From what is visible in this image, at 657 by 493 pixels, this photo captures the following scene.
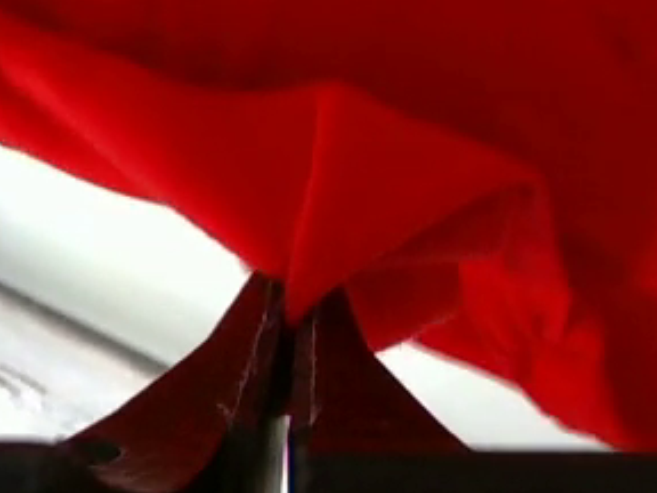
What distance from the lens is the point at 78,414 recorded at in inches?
22.66

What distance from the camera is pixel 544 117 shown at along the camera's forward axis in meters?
0.21

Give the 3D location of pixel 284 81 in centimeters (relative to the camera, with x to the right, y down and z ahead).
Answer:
(-1.2, -4.6, 24.7)

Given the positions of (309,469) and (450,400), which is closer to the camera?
(309,469)

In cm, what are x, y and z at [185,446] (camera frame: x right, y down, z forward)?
(-1.2, 1.7, 7.8)

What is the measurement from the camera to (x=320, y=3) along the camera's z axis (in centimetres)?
22.1

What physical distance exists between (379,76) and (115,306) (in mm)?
248

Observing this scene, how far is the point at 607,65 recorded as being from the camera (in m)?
0.19

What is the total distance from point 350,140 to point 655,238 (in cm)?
8.5

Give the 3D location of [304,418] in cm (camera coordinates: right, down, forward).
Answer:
(-0.2, 1.6, 8.5)

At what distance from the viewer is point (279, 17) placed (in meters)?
0.23

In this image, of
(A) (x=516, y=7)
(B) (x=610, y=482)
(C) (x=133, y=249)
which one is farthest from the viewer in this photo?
(C) (x=133, y=249)

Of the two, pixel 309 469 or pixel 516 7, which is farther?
pixel 516 7

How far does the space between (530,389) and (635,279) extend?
0.227 feet

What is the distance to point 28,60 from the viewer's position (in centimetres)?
29.7

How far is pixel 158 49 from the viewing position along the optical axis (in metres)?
0.27

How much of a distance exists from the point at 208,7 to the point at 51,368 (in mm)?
352

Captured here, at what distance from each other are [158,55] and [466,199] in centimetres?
13.7

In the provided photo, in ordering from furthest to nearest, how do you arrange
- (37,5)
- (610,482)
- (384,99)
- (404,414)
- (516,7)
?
(37,5) → (384,99) → (516,7) → (404,414) → (610,482)

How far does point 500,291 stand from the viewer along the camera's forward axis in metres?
0.25

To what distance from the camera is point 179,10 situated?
0.820 ft

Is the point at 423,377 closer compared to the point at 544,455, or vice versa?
the point at 544,455

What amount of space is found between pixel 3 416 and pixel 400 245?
0.63 meters
